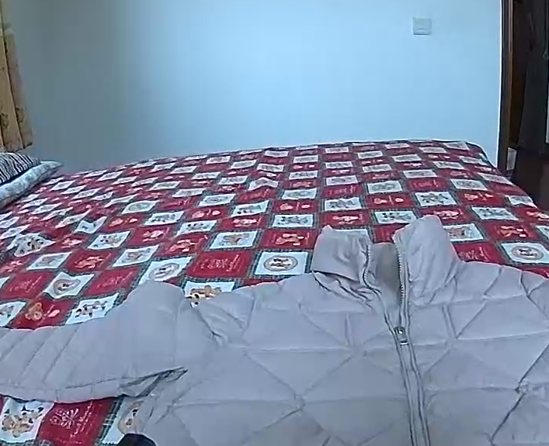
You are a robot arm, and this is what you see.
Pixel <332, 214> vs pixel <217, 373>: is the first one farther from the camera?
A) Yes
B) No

A

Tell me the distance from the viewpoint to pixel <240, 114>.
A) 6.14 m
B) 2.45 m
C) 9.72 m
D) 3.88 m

B

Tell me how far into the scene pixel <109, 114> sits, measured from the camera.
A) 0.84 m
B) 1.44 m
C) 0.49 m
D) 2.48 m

D

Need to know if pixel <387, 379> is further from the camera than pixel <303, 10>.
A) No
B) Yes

A

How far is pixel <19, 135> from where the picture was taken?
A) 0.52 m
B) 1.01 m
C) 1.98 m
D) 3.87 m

C

